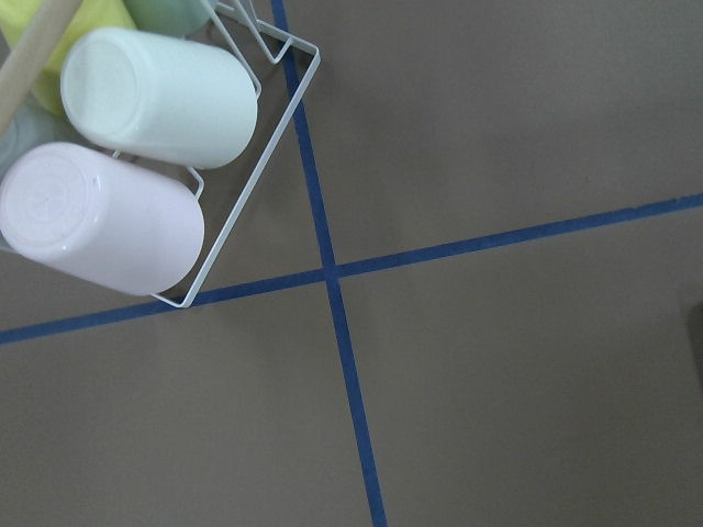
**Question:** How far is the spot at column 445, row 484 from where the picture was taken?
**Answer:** Looks like 36.5 cm.

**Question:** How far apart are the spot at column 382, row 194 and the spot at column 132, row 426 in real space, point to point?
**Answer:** Estimated: 25.5 cm.

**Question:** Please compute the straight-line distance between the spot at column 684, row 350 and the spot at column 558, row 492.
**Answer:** That's roughly 13.8 cm.

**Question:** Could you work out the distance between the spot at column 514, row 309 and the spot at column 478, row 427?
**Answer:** About 9.0 cm.

